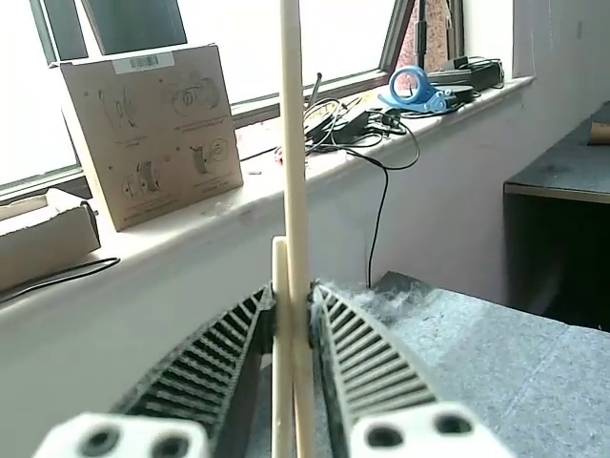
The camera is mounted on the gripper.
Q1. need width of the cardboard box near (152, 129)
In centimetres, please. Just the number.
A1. 18.7

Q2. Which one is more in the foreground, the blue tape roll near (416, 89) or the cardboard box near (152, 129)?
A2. cardboard box

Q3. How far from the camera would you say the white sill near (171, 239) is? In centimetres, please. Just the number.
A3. 47.3

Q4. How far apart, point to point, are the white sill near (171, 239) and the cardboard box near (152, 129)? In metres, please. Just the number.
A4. 0.134

